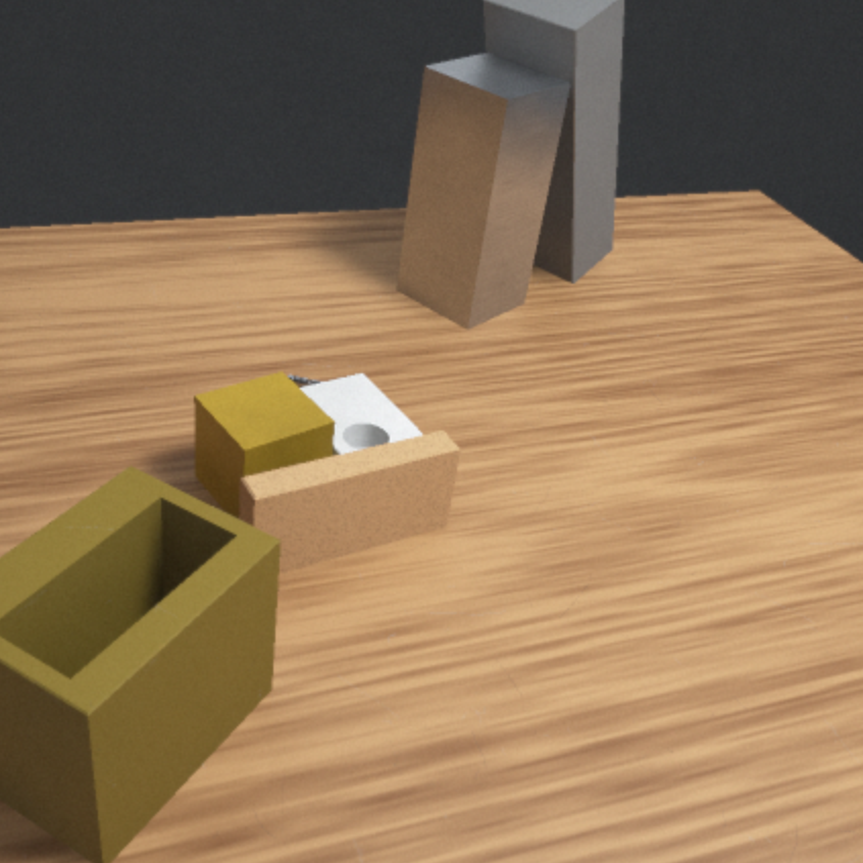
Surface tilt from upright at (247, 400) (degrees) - 90 deg
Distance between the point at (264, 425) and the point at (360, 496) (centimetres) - 4.3 cm
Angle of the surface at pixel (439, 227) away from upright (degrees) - 0 deg
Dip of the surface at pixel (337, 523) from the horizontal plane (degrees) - 90 deg
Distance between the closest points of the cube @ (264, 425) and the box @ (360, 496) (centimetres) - 1.4 cm
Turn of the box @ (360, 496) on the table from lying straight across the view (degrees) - 30 deg
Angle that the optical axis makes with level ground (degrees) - 35 deg
